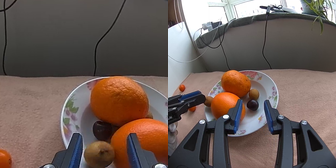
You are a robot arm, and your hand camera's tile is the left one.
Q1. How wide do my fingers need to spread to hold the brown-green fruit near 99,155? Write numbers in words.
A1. one inch

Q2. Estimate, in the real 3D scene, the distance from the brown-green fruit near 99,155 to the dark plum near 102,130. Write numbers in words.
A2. two inches

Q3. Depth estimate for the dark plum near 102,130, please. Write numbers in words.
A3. seven inches

